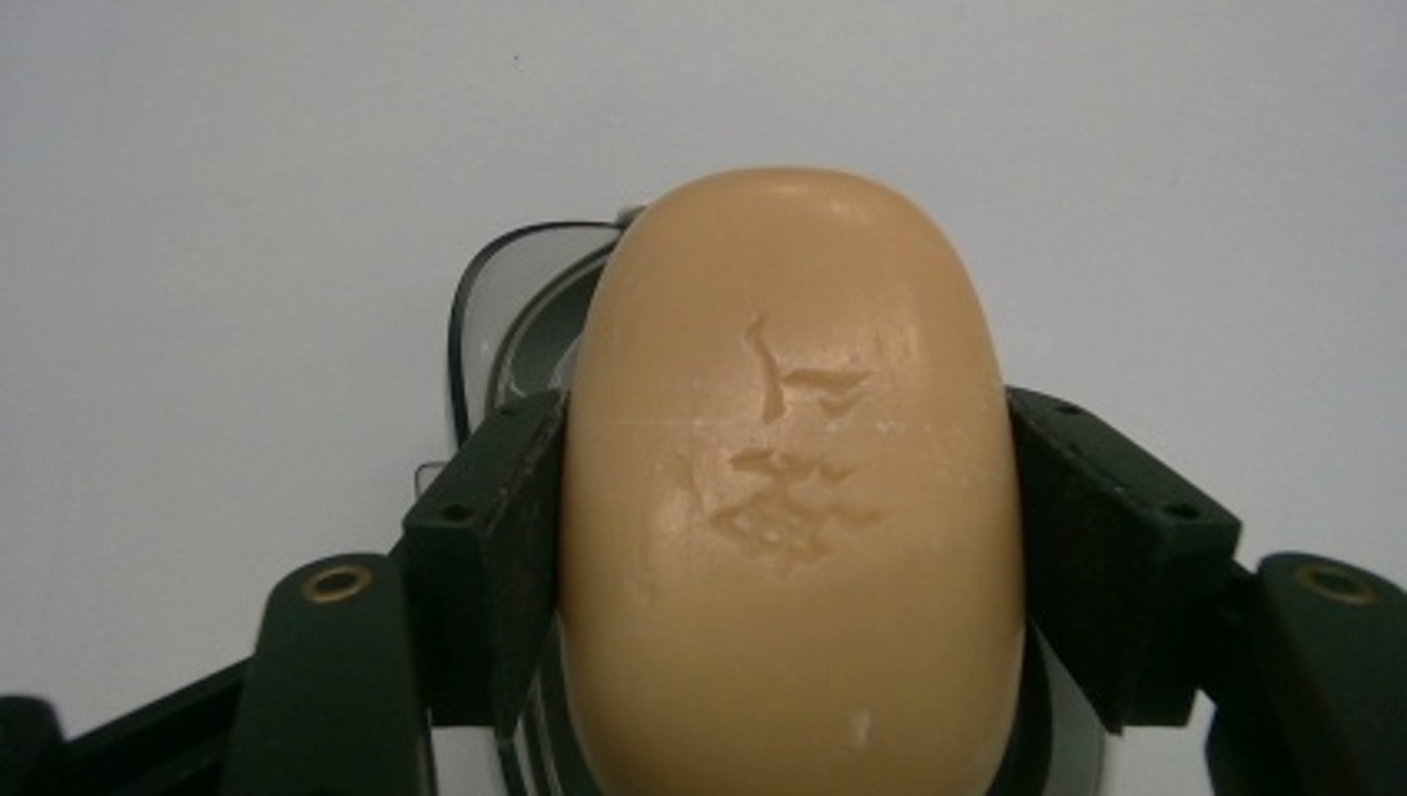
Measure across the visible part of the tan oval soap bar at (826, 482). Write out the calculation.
Real size: about 5.1 cm
Endpoints: (565, 482), (1013, 482)
Size in the image = 1013 - 565 = 448 px
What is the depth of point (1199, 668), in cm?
6.9
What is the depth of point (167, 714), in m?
0.060
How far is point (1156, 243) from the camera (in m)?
0.200
